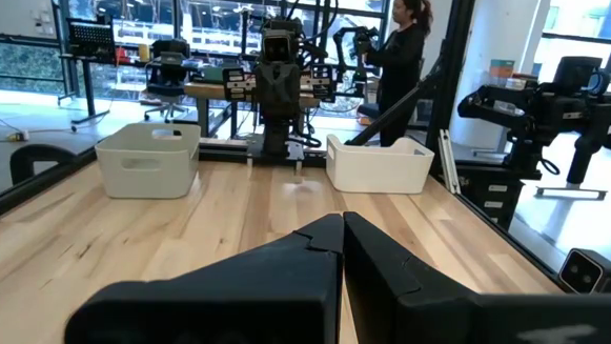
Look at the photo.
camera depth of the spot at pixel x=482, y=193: 0.82 m
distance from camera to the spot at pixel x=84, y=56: 3.82 m
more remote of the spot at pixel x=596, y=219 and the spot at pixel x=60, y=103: the spot at pixel x=60, y=103
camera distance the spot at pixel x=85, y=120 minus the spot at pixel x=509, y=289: 3.44 m
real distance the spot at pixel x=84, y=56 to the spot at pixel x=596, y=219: 5.32 m
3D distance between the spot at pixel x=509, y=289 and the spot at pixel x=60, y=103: 5.40 m
